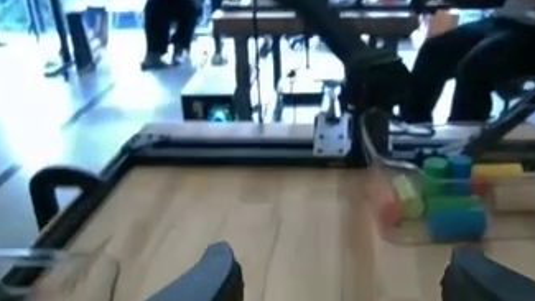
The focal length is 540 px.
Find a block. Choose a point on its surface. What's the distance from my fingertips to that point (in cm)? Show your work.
Where the fingertips would meet: at (341, 274), depth ~ 11.0 cm
Block: at (409, 198), depth ~ 64.6 cm
Forward = object depth - fingertip depth = 64.6 - 11.0 = 53.6 cm
Right of the fingertips ~ 13.2 cm
Down from the fingertips ~ 0.1 cm
Straight-line distance = sqrt(forward**2 + right**2 + down**2) = sqrt(53.6**2 + 13.2**2 + 0.1**2) = 55.2 cm
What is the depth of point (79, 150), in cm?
311.4
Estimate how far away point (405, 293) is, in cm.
53.6
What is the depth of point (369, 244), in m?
0.62
